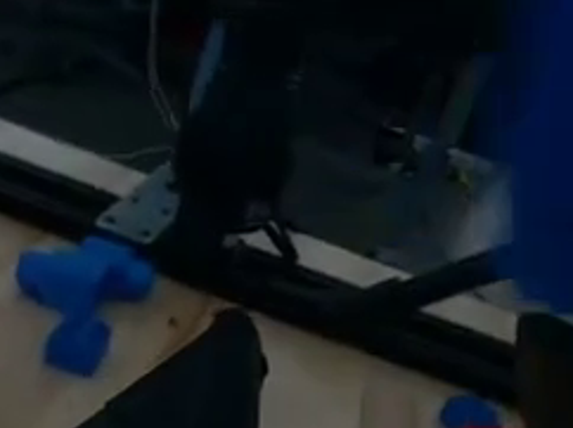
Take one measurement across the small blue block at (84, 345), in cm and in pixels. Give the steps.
True size: about 3.5 cm
Edge pixels: (51, 334), (104, 352)
Size in the image = sqrt((104 - 51)^2 + (352 - 334)^2) = 56 px
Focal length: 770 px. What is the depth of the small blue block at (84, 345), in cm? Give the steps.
Distance = focal length * true size / size in the image = 770 * 3.5 / 56 = 48.1 cm
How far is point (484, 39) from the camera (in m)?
0.10
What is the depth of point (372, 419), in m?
0.55
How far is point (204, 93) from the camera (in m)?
0.56
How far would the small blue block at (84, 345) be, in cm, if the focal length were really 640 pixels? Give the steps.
Distance = focal length * true size / size in the image = 640 * 3.5 / 56 = 40.0 cm
